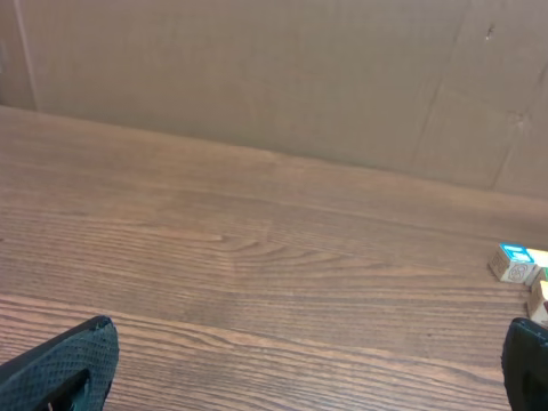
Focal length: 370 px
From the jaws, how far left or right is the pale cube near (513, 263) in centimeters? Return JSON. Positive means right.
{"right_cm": 22.7}

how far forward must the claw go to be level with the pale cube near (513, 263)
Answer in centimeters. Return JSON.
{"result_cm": 26.4}

